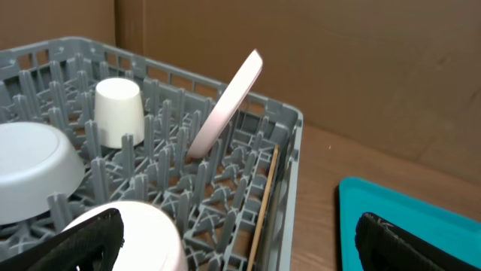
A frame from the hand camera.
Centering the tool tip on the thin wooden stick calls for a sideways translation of 6.7cm right.
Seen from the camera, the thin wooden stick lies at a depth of 47.1cm.
